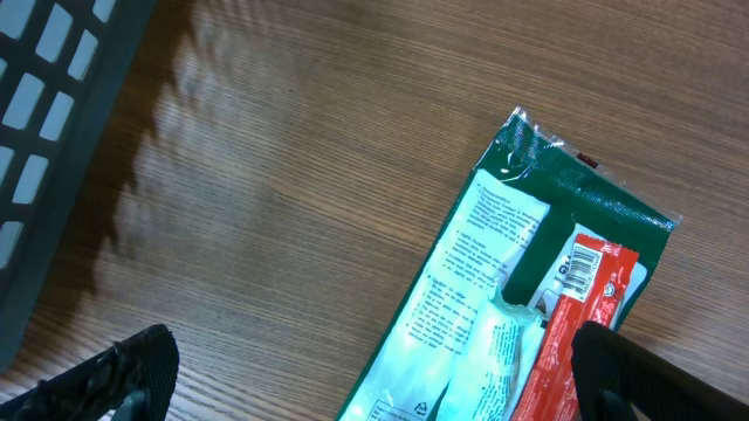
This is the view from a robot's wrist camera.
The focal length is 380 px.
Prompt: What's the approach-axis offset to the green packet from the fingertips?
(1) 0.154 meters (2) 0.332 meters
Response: 1

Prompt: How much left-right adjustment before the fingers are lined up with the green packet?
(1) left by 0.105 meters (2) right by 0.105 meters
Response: 2

